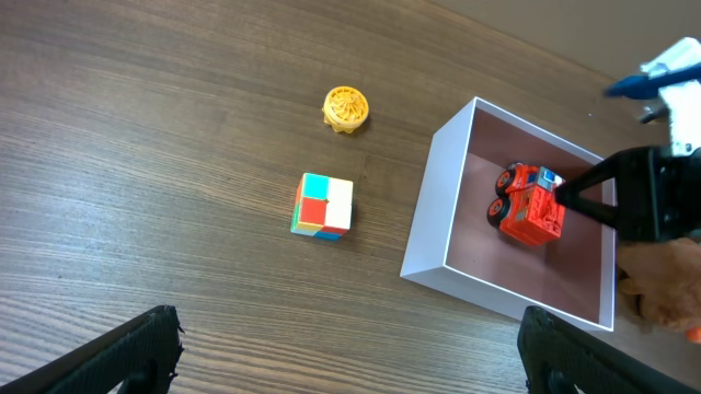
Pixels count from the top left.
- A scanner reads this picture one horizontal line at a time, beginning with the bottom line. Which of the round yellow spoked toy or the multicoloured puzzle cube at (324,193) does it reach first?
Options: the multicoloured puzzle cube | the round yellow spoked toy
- the multicoloured puzzle cube
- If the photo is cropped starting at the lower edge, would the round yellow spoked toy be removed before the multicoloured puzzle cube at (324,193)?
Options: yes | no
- no
